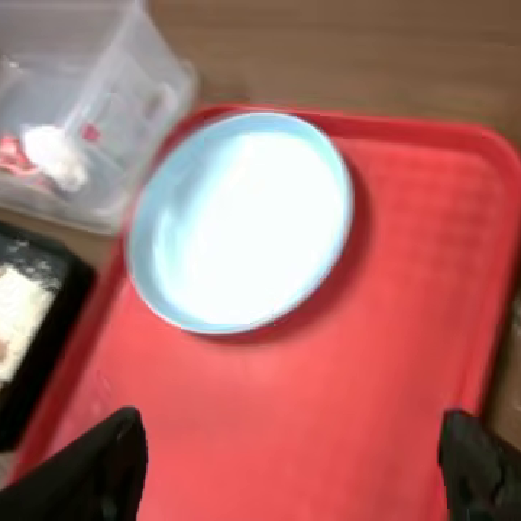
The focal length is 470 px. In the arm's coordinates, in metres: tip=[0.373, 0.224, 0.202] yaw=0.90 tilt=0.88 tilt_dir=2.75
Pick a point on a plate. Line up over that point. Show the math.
Plate: pixel (246, 203)
Spot straight below the gripper: (405, 450)
Error right in the image ≈ -0.111 m
Error up in the image ≈ 0.186 m
Image right, in the arm's axes = (cos(yaw), sin(yaw)) = (cos(0.90), sin(0.90)) = (0.622, 0.783)
Image up, in the arm's axes = (-sin(yaw), cos(yaw)) = (-0.783, 0.622)
Move = error right × image right + error up × image up = -0.111 × (0.622, 0.783) + 0.186 × (-0.783, 0.622) = (-0.215, 0.029) m
Target = tip + move = (0.373, 0.224) + (-0.215, 0.029) = (0.158, 0.253) m
Distance to move = √((-0.215)² + 0.029²) = 0.217 m
Already lined up (within 0.02 m)? 0.217 ≥ 0.02, so no
